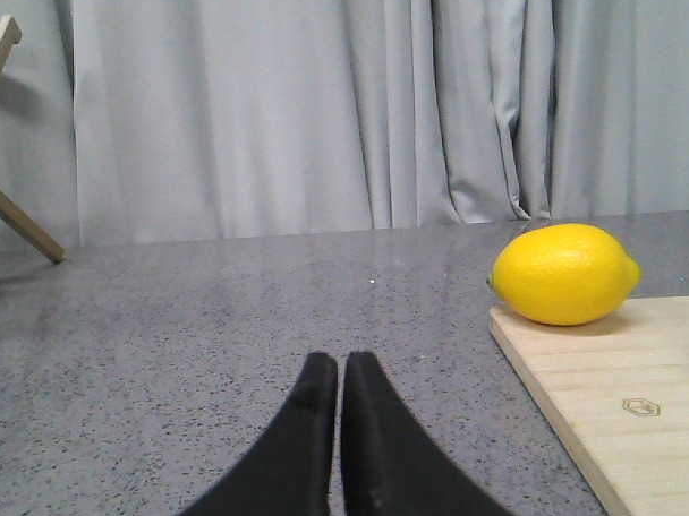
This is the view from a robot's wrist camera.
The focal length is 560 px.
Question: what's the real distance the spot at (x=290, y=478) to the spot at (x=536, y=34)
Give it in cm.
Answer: Roughly 69.1 cm.

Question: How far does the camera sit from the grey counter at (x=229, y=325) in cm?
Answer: It's about 45.6 cm away.

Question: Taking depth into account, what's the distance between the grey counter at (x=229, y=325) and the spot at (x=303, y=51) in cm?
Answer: Around 36.5 cm, point to point.

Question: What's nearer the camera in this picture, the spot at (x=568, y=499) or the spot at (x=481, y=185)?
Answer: The spot at (x=568, y=499) is nearer.

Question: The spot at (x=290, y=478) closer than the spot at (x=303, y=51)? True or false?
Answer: True.

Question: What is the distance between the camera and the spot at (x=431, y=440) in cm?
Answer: 7.8 cm from the camera.

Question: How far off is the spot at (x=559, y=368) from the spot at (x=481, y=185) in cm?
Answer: Just about 42.4 cm.

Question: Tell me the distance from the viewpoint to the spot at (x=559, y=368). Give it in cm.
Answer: Somewhere near 32.3 cm.

